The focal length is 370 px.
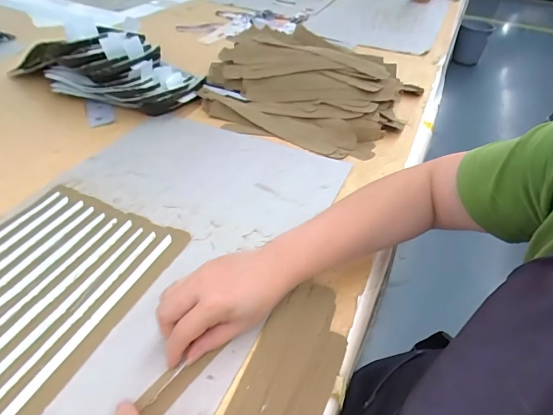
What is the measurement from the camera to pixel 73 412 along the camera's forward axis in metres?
0.331

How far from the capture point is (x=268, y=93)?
651 mm

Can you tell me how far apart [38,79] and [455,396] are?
2.706 ft

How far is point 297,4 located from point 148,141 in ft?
2.659

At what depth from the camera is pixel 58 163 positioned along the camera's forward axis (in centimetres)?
57.9

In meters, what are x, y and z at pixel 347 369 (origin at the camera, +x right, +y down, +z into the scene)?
(0.066, 0.147, 0.335)

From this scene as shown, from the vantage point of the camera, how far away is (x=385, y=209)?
1.205 feet

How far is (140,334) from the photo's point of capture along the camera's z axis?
1.219 feet

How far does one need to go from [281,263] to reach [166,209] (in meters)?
0.220

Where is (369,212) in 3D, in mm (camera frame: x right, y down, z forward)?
(94, 5, 364)

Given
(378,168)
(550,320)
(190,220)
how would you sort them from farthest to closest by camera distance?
(378,168), (190,220), (550,320)

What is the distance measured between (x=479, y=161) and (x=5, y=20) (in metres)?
1.124

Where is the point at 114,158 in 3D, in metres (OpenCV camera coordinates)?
(-0.233, -0.073, 0.576)

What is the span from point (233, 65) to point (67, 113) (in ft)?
0.944

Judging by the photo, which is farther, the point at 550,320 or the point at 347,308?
the point at 347,308

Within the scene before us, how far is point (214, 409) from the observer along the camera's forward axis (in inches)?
12.68

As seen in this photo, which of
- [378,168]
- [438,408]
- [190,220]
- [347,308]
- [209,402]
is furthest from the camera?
[378,168]

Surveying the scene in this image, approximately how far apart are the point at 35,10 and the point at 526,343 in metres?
1.320

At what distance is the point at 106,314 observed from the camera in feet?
1.290

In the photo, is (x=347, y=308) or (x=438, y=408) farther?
(x=347, y=308)

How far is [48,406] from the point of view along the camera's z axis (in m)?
0.334

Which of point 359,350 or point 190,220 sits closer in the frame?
point 359,350

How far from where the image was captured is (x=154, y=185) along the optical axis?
0.528 meters
